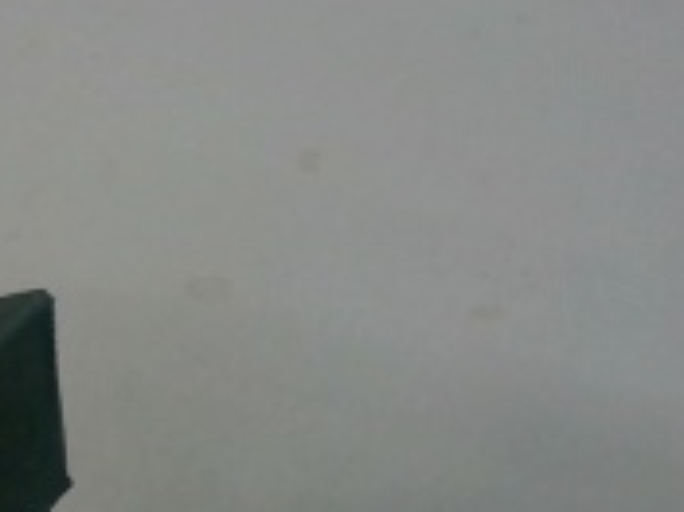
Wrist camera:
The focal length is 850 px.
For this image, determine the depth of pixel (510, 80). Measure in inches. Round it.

about 9 inches

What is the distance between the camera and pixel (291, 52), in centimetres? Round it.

about 23 centimetres

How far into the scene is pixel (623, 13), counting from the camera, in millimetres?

about 240 millimetres

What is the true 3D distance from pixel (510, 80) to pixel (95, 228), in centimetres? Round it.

about 11 centimetres

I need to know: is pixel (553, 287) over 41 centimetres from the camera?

no

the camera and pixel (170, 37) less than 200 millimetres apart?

no

